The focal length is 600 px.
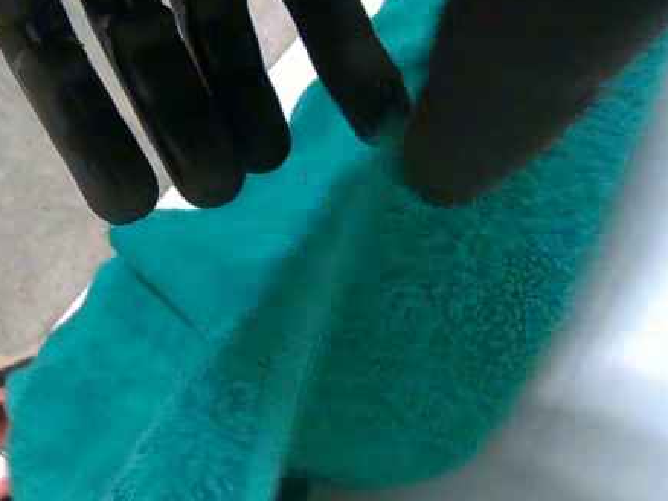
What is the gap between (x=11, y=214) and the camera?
577 millimetres

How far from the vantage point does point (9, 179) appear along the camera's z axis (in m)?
0.574

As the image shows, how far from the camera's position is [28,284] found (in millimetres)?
593

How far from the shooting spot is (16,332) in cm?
59.1

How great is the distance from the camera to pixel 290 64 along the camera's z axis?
2.233 feet

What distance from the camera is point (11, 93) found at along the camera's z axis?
1.856ft

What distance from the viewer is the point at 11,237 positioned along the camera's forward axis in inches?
22.80
